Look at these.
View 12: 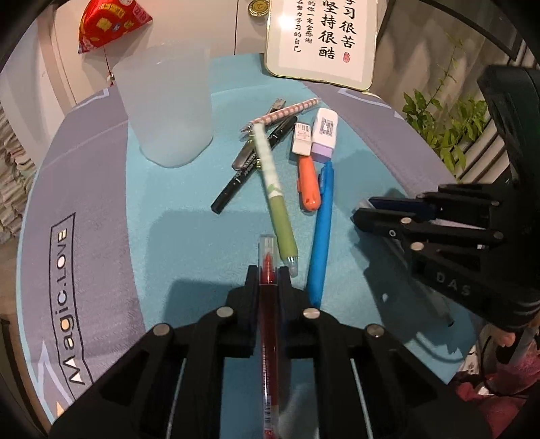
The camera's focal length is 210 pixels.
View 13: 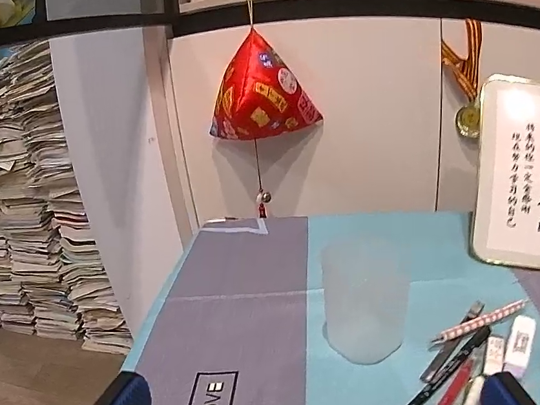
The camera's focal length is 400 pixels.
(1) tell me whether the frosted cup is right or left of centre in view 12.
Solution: Left.
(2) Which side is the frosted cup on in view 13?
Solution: Right.
